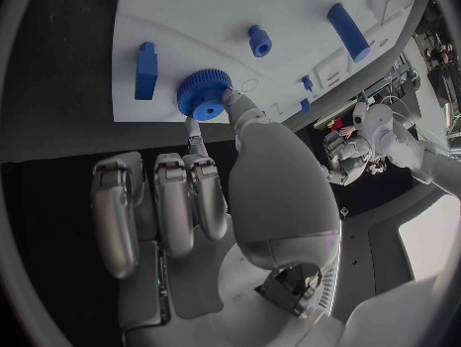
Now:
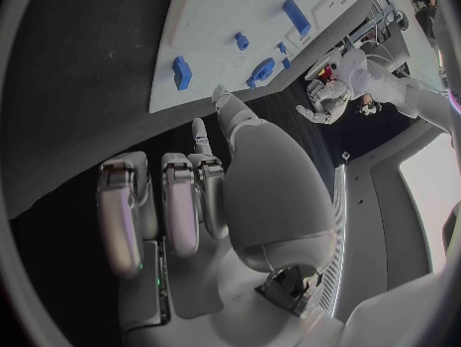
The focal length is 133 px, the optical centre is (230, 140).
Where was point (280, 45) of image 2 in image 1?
[305, 79]
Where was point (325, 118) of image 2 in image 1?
[341, 178]
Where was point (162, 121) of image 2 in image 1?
[138, 135]
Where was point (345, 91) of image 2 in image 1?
[367, 152]
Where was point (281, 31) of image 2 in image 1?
[311, 59]
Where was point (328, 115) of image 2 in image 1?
[345, 175]
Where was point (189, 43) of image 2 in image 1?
[155, 11]
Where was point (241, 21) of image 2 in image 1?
[263, 3]
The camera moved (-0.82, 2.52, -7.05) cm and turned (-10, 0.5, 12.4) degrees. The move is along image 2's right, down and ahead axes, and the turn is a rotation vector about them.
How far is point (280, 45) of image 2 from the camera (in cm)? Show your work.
Same point in image 1: (305, 79)
Lens distortion: too large to triangulate
Depth by eye ≈ 23.0 cm
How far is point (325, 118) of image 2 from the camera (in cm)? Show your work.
Same point in image 1: (341, 178)
Lens distortion: too large to triangulate
Depth by eye ≈ 32.3 cm
